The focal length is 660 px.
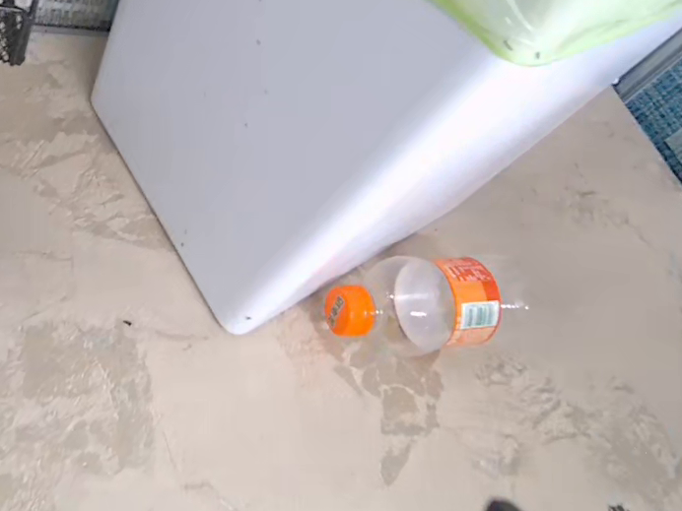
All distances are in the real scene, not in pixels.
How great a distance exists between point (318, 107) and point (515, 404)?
1.019ft

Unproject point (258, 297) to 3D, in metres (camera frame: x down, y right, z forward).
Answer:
(0.021, -0.051, 0.390)

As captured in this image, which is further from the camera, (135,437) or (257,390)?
(257,390)

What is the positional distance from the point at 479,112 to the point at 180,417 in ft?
0.762

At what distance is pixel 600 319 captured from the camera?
0.638m

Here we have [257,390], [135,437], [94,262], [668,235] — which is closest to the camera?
[135,437]

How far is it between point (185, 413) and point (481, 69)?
0.247 metres

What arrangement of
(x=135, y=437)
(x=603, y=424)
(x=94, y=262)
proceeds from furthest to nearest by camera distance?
(x=603, y=424)
(x=94, y=262)
(x=135, y=437)

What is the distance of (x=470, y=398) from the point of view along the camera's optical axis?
0.514 metres

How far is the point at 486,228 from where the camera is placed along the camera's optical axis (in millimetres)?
615

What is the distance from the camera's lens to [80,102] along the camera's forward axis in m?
0.441

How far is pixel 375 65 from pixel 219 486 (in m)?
0.234

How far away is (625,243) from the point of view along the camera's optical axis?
71.8 centimetres

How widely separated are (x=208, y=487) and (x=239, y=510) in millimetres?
21

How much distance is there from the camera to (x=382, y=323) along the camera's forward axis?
0.501m

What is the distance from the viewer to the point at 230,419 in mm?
401

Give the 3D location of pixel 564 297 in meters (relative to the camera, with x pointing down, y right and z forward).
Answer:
(0.028, 0.180, 0.625)

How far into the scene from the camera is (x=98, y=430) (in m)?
0.354

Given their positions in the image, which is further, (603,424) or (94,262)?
(603,424)

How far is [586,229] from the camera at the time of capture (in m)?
0.697

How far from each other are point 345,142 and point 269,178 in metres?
0.059

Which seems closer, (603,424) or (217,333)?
(217,333)

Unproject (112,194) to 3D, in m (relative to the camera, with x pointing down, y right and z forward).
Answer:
(-0.038, -0.154, 0.423)
